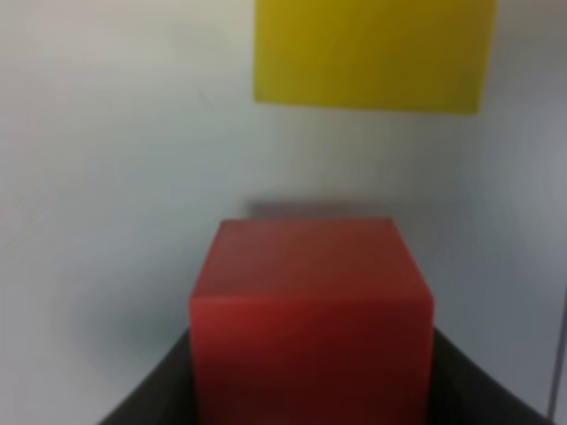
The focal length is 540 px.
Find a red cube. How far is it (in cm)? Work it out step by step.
Position in the image: (311, 311)
Edge pixels: (190, 321), (431, 321)
Size in the image = 431 − 190 = 241 px
True size ≈ 4.3 cm
Distance from the camera = focal length × true size / size in the image = 540 × 4.3 / 241 = 9.6 cm
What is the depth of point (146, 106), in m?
0.126
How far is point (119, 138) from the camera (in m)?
0.128
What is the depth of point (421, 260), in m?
0.145
